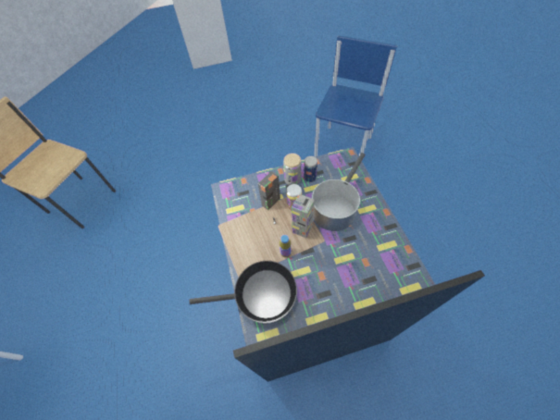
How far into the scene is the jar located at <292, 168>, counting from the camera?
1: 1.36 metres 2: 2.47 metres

1

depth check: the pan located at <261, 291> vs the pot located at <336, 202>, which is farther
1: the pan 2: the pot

2

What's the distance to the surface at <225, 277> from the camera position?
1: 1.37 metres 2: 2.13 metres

2

